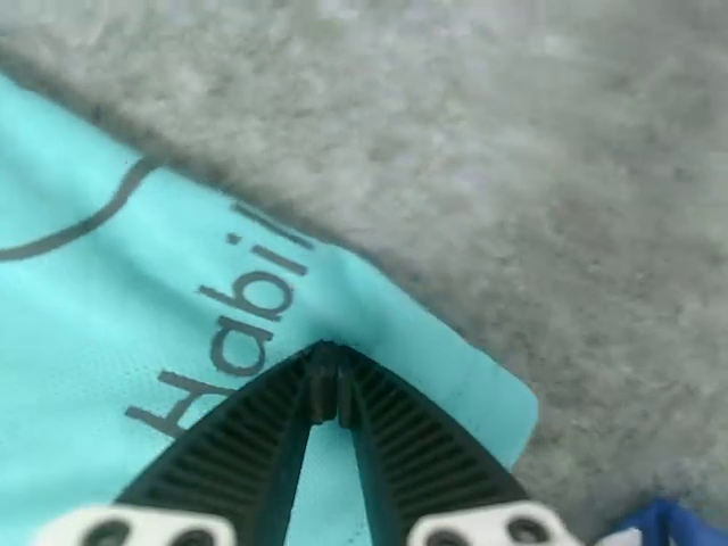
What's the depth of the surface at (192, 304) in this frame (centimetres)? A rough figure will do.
12 centimetres
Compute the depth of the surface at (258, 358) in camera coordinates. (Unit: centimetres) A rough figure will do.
12 centimetres
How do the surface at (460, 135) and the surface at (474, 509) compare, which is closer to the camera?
the surface at (474, 509)
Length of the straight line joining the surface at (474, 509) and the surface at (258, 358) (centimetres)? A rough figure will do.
6 centimetres
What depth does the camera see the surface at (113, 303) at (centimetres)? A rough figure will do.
12 centimetres
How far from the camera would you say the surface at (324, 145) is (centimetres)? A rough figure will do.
11 centimetres
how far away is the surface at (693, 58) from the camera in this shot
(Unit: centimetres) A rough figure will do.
12 centimetres
